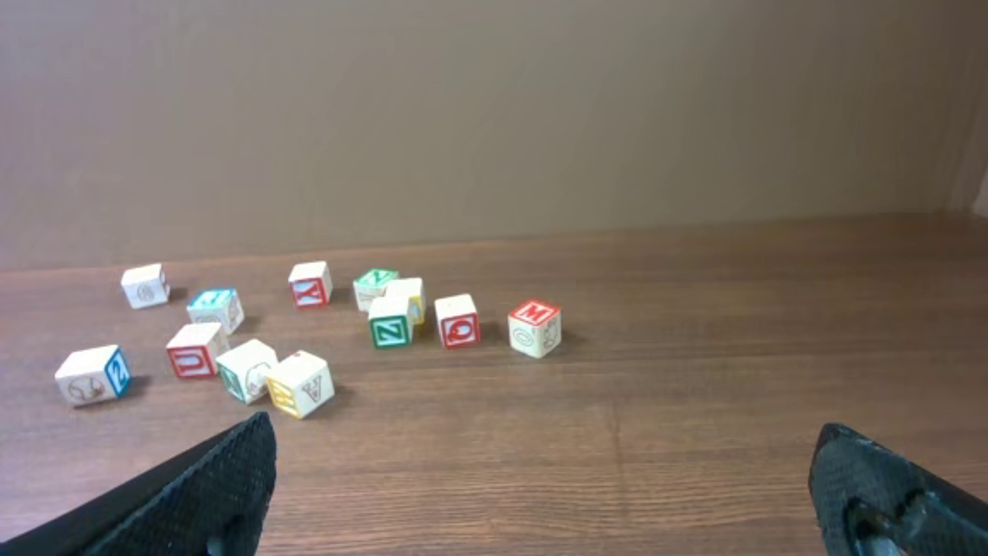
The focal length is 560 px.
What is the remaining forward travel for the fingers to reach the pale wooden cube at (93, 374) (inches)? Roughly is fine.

10

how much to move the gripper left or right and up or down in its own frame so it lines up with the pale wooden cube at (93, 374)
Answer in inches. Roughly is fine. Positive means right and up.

-13, -7

